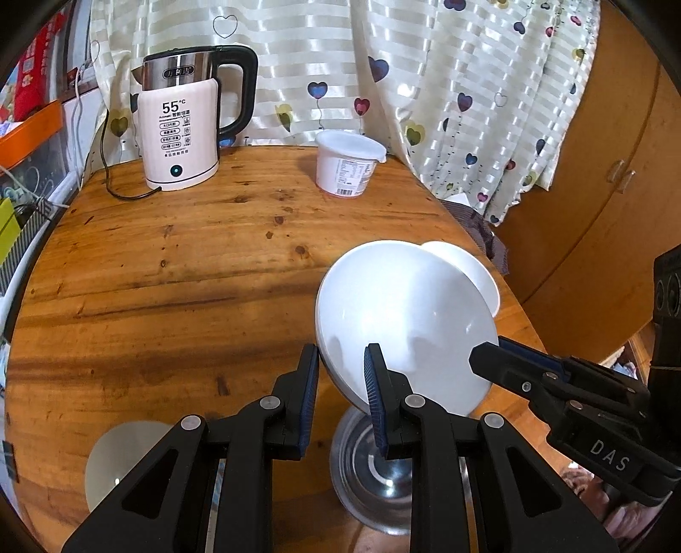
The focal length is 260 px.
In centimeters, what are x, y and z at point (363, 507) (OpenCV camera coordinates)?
(1.8, 15.7, 13.5)

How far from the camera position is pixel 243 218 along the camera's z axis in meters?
0.34

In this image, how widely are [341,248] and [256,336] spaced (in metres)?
0.16

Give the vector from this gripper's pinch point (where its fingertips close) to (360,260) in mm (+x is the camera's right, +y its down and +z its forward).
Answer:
(13, -49, 19)

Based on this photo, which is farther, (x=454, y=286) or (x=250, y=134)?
(x=250, y=134)

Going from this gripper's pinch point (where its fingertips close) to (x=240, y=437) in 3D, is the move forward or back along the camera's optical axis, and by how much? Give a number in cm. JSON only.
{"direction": "back", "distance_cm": 6.9}

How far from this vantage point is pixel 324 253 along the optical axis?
1.062 ft

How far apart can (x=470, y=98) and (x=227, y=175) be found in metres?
0.74

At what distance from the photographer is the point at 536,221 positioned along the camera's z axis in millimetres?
768

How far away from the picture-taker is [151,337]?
8.01 inches

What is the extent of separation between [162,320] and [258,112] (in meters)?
0.46

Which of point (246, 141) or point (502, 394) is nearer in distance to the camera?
point (502, 394)

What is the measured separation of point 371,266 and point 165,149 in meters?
0.37

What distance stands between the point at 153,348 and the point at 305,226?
0.800ft

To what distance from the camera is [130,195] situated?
1.059 ft

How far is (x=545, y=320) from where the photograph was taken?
0.79 meters

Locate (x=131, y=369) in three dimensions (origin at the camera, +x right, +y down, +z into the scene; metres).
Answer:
(-0.193, 0.078, 0.178)

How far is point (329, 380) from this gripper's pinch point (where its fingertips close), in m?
0.11

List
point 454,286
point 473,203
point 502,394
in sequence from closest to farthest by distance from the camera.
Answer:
1. point 454,286
2. point 502,394
3. point 473,203

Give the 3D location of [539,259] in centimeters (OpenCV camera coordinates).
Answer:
(77.2, -10.0, 78.7)

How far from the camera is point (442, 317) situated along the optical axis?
0.17 meters

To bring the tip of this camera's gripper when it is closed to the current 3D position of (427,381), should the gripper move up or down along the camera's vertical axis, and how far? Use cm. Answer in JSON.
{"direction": "down", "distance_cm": 2.5}

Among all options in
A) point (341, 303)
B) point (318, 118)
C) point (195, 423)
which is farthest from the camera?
point (318, 118)

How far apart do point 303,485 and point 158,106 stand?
0.47m

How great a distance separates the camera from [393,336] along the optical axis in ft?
0.55

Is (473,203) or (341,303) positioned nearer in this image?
(341,303)

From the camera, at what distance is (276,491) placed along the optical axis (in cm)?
15.2
